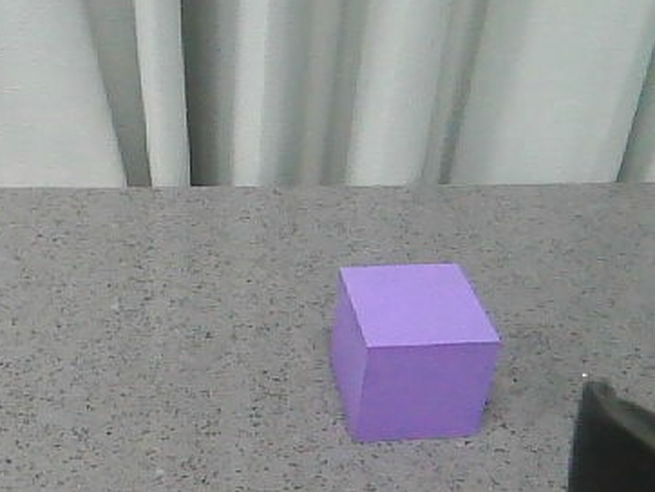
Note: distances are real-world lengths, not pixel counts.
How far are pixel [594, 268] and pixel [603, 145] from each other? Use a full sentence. The segment joining pixel [594, 268] and pixel [603, 145] has a length of 0.119 metres.
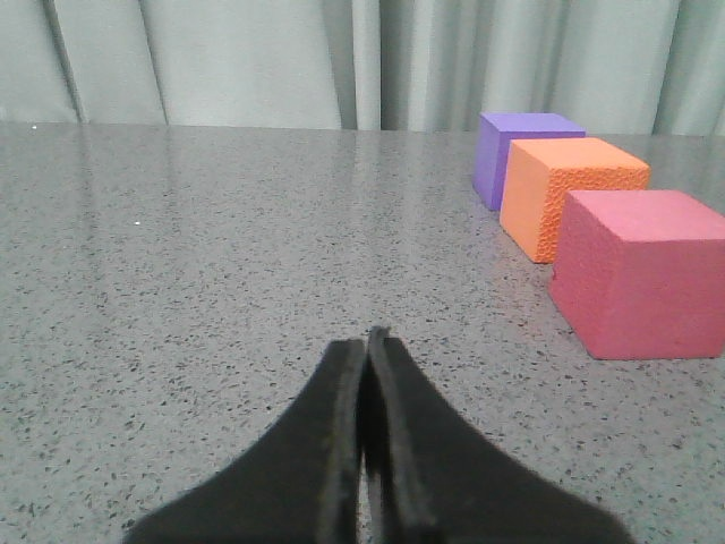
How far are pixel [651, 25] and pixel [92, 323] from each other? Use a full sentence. The segment joining pixel [651, 25] and pixel [92, 323] has a length of 0.597 metres.
